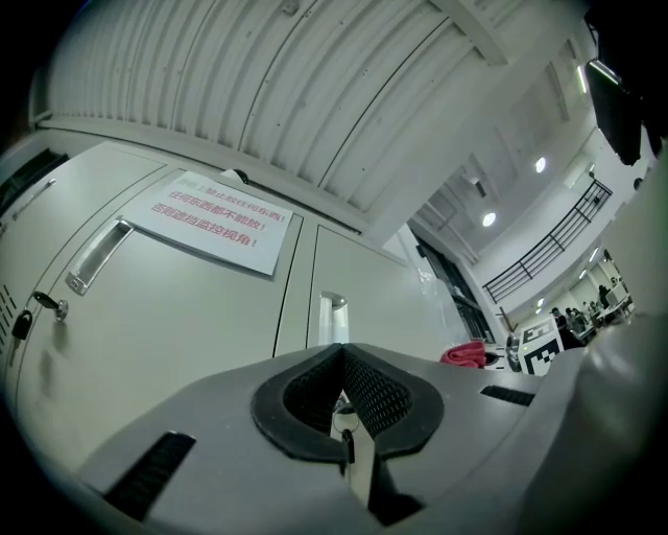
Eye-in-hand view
1. Need depth of the point at (341, 122) from the camera. I need it in centimetres.
About 88.5 centimetres.
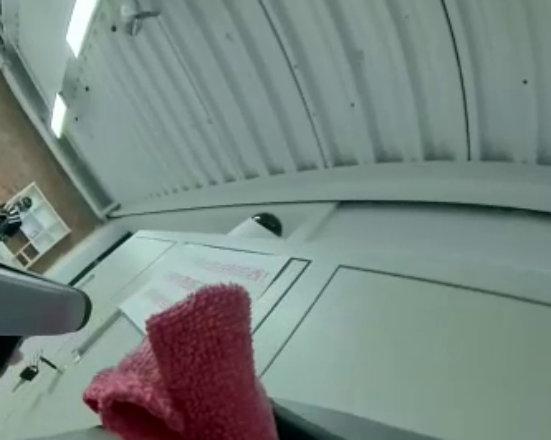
2. Need depth of the red cloth near (207, 397) from the camera. I need it in centimetres.
About 4.6 centimetres.
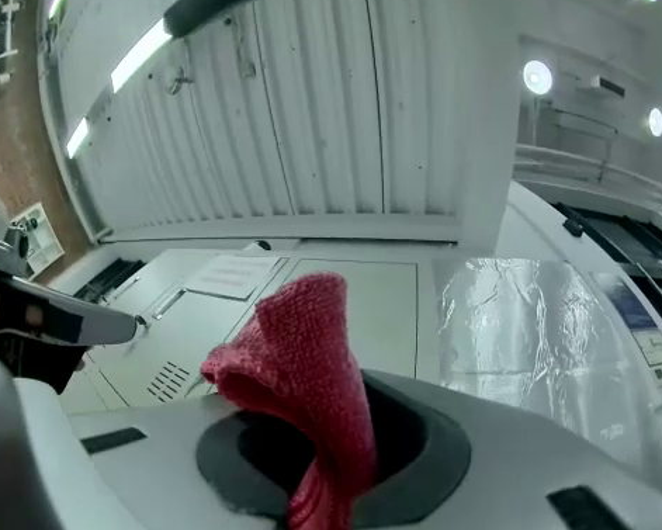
3. Need depth of the cloth near (298, 370) from the camera. I need it in centimetres.
About 5.7 centimetres.
